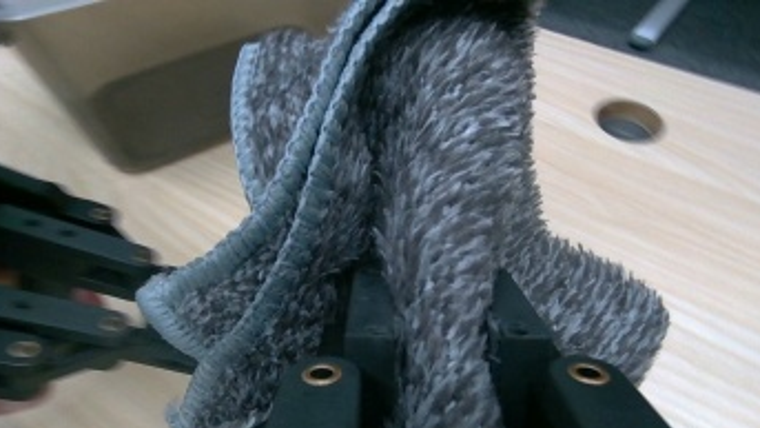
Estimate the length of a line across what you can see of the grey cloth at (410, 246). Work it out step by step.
Real size ≈ 9.7 cm
Endpoints: (241, 174), (657, 352)
Size in the image = sqrt((657 - 241)^2 + (352 - 174)^2) = 452 px
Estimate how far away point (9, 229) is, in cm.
15.1
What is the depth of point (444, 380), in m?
0.07
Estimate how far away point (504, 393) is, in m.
0.08
